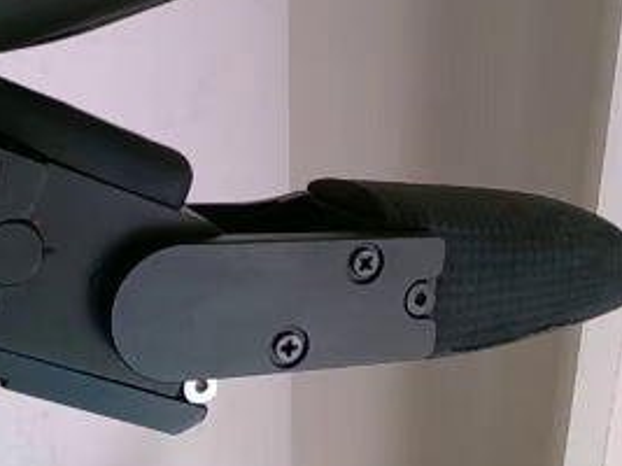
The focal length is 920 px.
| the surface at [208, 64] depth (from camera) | 42.3cm |
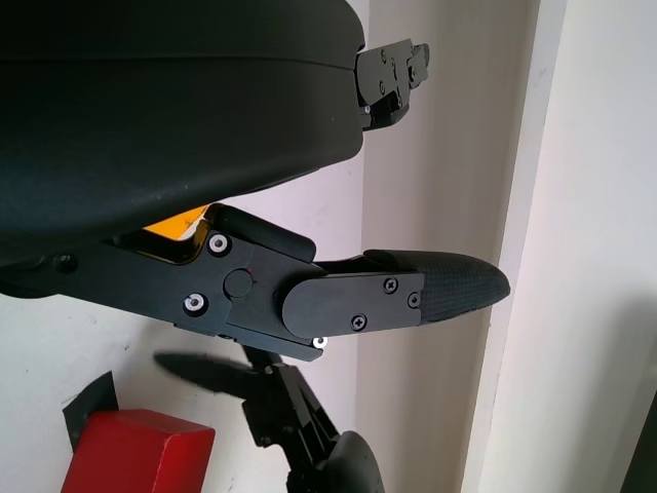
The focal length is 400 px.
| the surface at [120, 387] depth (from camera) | 19.6cm |
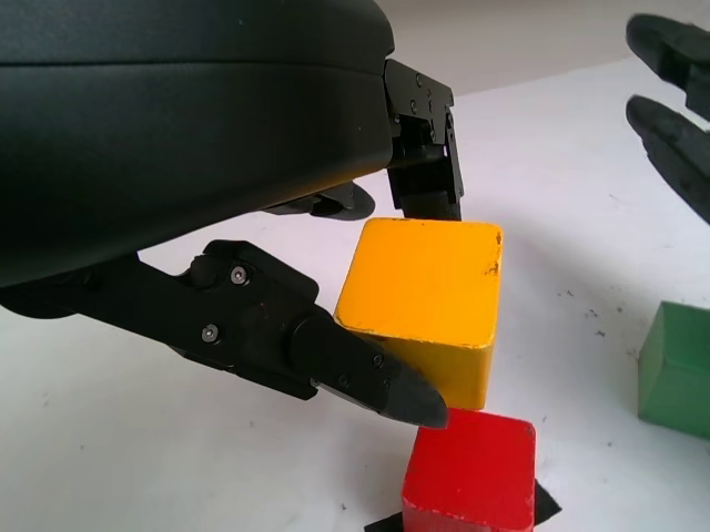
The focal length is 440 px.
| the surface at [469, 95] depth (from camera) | 42.7cm |
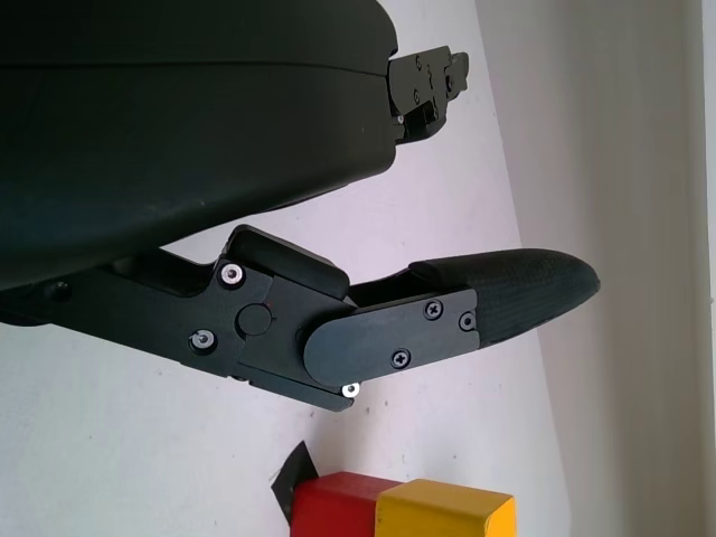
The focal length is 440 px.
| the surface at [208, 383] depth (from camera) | 17.0cm |
